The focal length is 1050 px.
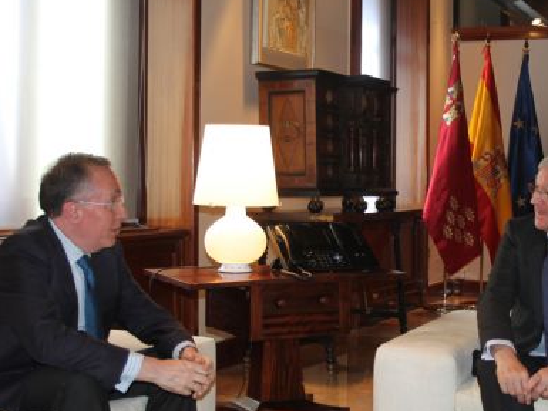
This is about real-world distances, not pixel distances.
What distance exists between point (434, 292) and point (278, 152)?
3.39 metres

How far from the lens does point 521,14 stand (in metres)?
12.3

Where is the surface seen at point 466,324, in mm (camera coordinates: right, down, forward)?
(663, 413, 3608)

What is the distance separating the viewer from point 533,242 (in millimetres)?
3299

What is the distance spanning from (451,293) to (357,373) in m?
3.82

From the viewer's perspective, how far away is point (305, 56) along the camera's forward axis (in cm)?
711

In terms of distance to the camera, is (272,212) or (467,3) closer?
(272,212)

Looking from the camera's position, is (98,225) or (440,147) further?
(440,147)

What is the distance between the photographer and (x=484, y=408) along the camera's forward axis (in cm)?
309

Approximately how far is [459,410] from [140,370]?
98 centimetres

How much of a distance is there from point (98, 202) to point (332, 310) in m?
1.43

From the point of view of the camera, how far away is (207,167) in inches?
164

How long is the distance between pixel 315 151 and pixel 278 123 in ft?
1.02

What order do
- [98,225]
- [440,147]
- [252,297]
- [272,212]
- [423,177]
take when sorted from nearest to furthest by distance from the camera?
[98,225] < [252,297] < [272,212] < [440,147] < [423,177]

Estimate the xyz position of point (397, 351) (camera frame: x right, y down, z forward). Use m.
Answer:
(0.38, 0.45, 3.20)

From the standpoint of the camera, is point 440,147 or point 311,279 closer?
point 311,279

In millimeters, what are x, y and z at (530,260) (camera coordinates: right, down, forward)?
(807, 175, 3280)

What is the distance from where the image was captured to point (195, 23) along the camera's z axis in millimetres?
5740

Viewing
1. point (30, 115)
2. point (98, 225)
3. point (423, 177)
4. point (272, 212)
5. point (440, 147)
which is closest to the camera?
point (98, 225)

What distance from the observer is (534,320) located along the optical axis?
325 cm

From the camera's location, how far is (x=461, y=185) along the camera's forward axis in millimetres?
7733

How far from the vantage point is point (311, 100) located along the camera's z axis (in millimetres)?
6403

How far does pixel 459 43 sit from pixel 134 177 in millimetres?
4146
